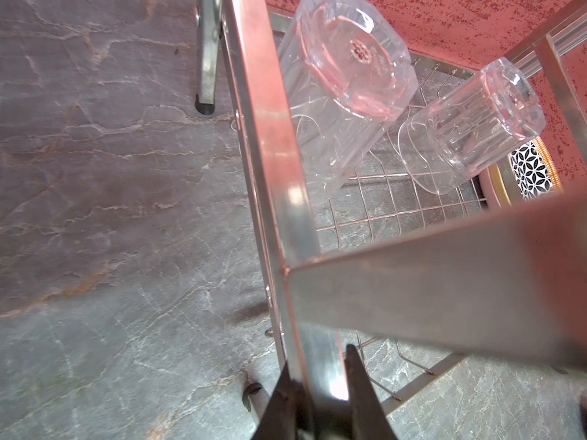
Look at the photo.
Give the depth of the dish rack at pixel 387,209 relative to the camera. Depth: 0.295 m.
Lateral offset, tool tip to the dish rack at pixel 387,209? Around 0.081 m right.
